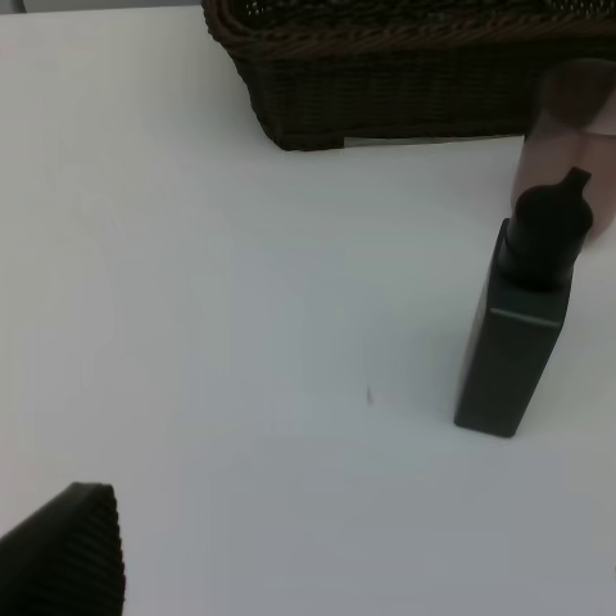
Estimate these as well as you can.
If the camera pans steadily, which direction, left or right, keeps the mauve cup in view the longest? right
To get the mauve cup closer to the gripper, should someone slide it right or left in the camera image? left
